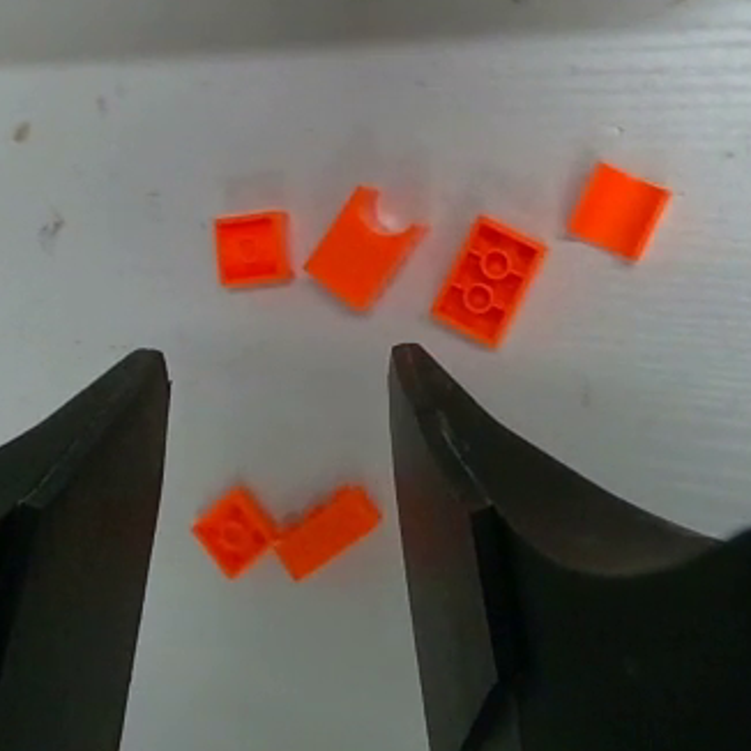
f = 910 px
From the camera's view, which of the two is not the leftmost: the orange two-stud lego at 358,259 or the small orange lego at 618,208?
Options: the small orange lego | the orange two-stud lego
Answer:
the small orange lego
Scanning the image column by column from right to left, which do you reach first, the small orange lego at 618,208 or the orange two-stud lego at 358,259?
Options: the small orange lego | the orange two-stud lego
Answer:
the small orange lego
